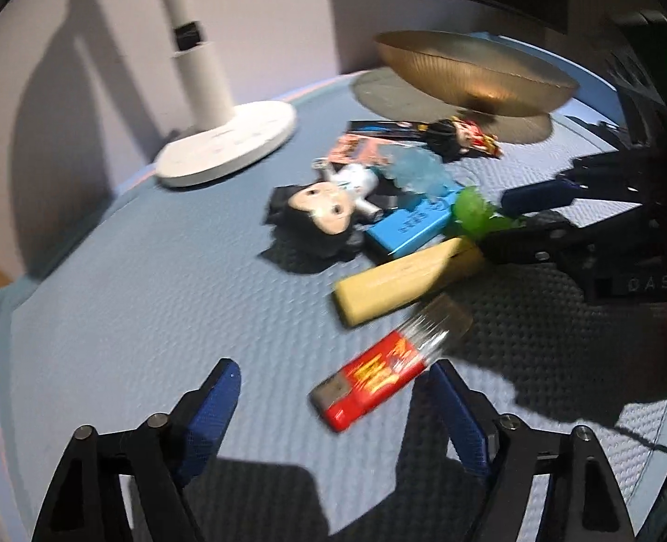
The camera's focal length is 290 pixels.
From where this photo was taken, how far away is pixel (137, 464), in millimetres? A rough figure will do. Return JSON.
=> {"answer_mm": 46}
From where this photo was taken, how far away is pixel (250, 365), in millimetres? A rough figure will do. Return JSON.
=> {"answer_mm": 131}
From where this photo was taken, how far away is pixel (252, 80), in millimetres? A rough figure will do. Return JSON.
=> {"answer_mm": 324}
